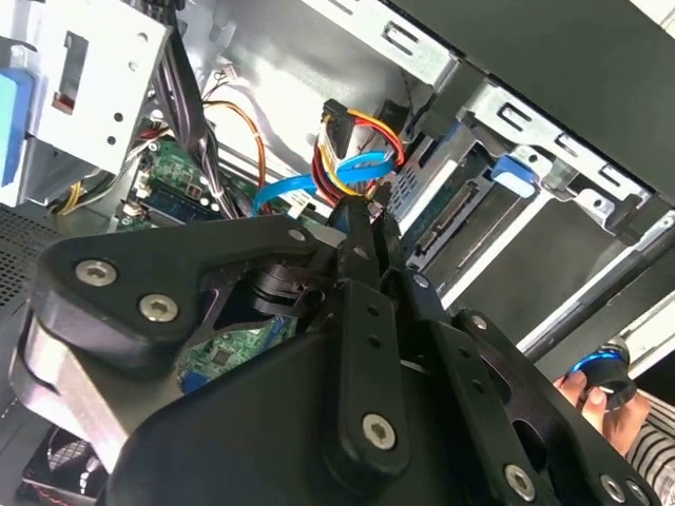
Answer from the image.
### Depth order question: does the point at (182, 293) come after the point at (92, 27) going away from the camera? Reply YES or NO.
NO

### Which sits closer to the camera, the point at (534, 443) or the point at (50, 187), in this frame?
point at (534, 443)

### Distance of the point at (133, 296) from the lens? Report lengths in millimeters. Number only.
69

### please estimate depth for the point at (445, 488)
Report lengths in millimeters. Number only.
67

### How far back from the lens is the point at (445, 101)? Report lengths in millimeters. Number only.
140

### How far are the point at (445, 488) and the point at (445, 101) from each other? Report lengths in millimeters. Number only.
116

